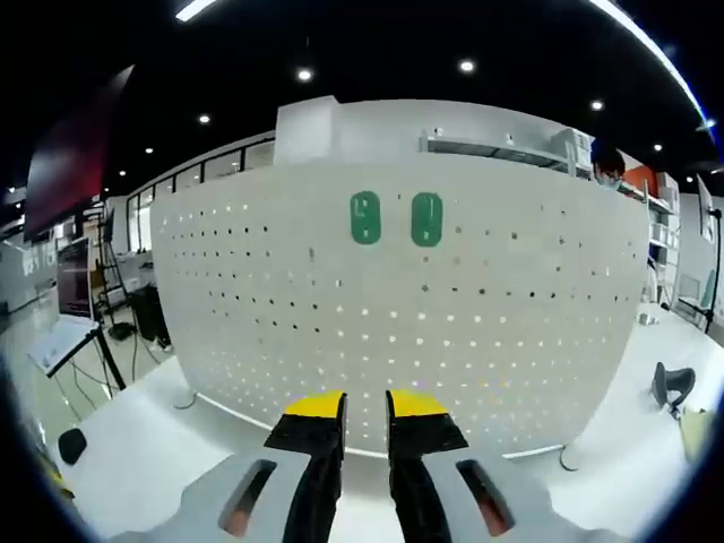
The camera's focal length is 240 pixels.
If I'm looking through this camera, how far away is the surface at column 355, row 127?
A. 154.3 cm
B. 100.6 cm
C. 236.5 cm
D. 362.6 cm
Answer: C.
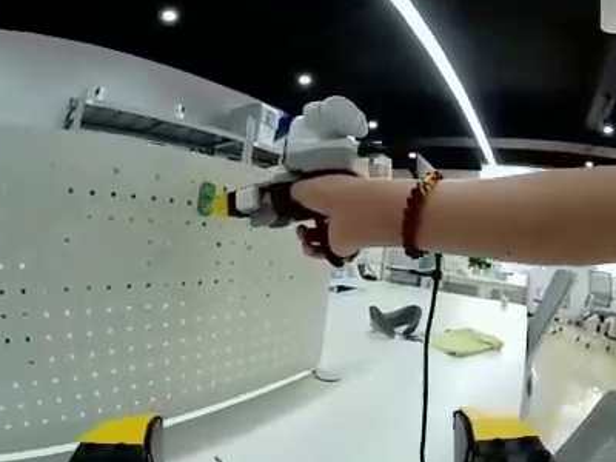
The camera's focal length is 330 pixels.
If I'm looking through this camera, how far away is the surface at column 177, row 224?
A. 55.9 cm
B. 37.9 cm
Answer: B.
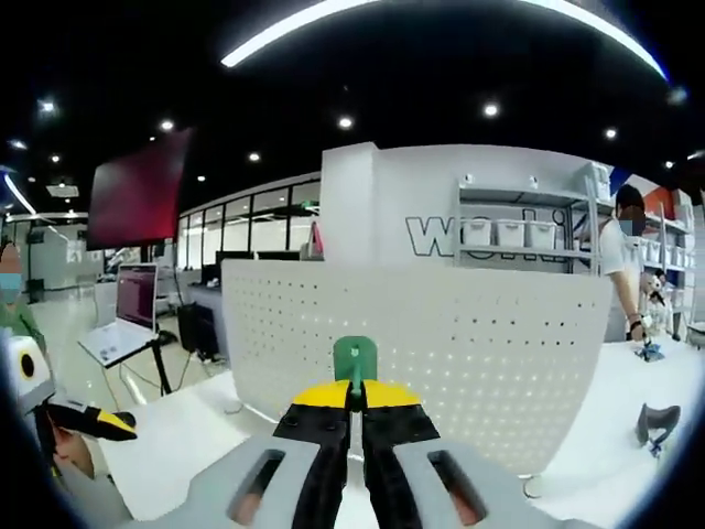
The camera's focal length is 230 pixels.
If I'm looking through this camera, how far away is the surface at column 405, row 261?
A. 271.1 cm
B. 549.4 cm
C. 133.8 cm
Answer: A.
